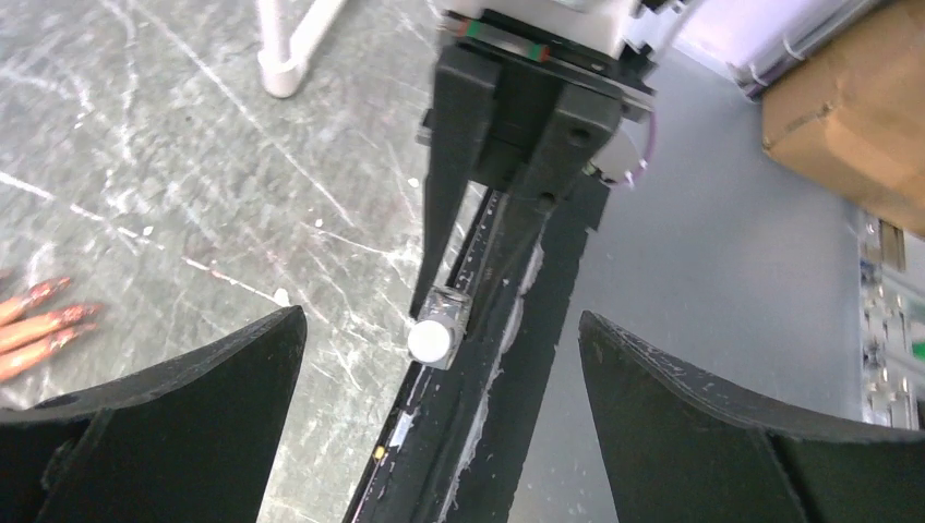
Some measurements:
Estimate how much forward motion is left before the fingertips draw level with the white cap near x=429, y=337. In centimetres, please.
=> 2.1 centimetres more.
